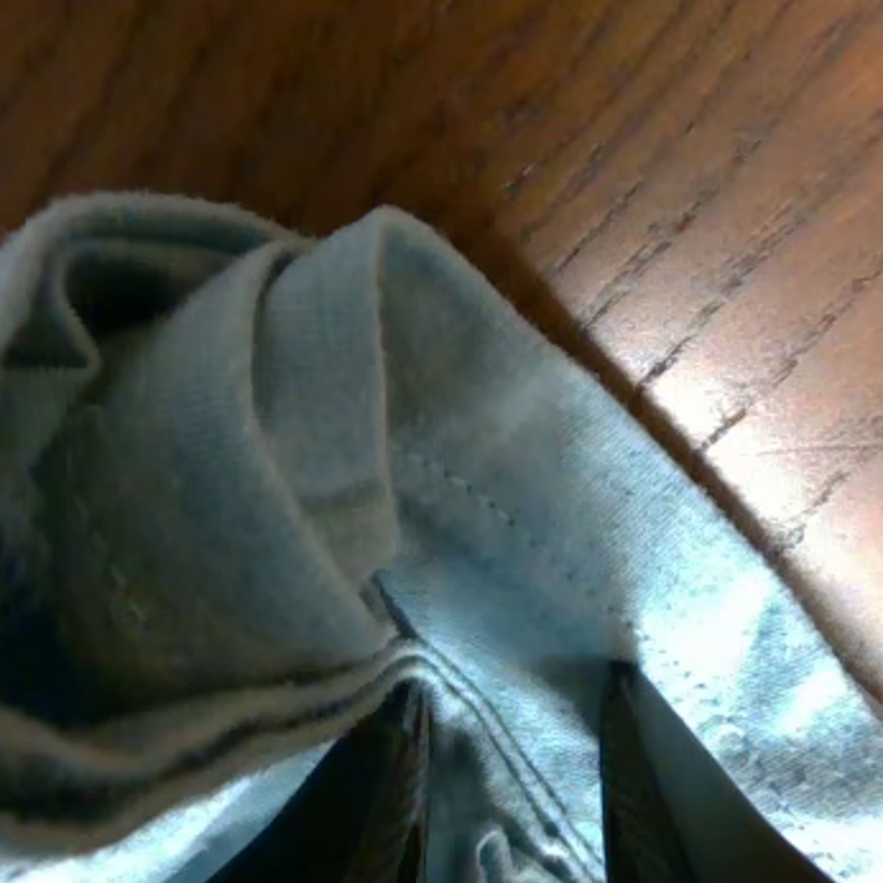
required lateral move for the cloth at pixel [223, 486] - left
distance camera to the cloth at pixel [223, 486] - 3 inches
